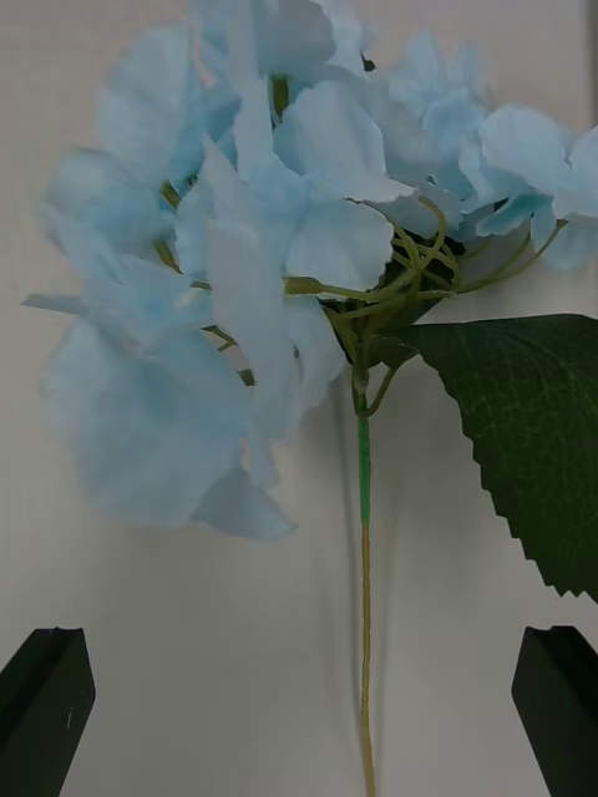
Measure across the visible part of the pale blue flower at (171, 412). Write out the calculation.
Physical size: about 3.6 cm
Endpoints: (158, 526), (180, 336)
Size in pixels = sqrt((180 - 158)^2 + (526 - 336)^2) = 191 px
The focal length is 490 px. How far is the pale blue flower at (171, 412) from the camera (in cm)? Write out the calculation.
Depth = focal length * physical size / size in pixels = 490 * 3.6 / 191 = 9.2 cm
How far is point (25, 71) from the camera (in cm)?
17.8
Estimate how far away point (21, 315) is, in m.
0.19
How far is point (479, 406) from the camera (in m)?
0.09
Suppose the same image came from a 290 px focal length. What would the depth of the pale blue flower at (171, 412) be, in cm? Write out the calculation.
Depth = focal length * physical size / size in pixels = 290 * 3.6 / 191 = 5.5 cm
